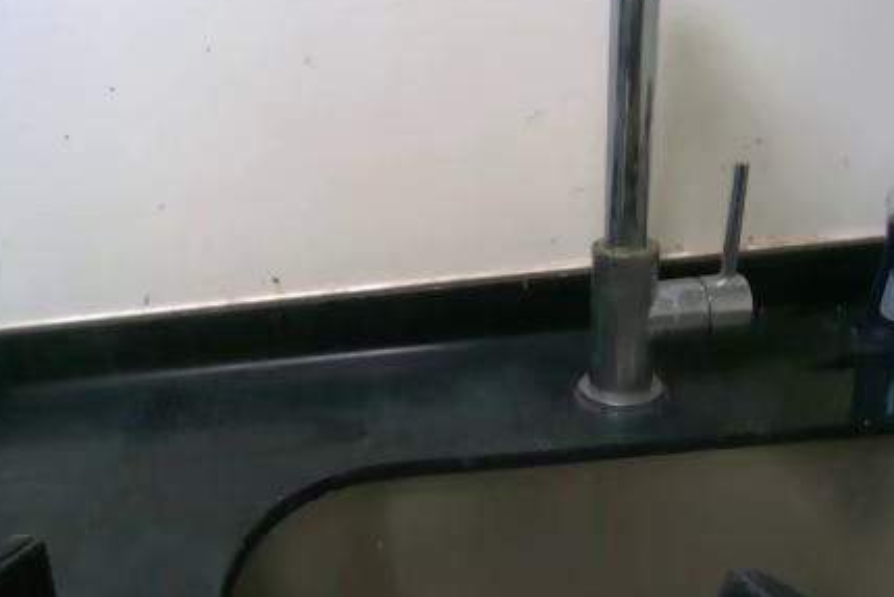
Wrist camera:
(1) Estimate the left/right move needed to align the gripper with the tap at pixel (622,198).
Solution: Right: 10.8 cm
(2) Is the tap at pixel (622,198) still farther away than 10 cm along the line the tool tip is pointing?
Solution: Yes
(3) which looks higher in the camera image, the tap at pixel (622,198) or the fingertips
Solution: The tap at pixel (622,198)
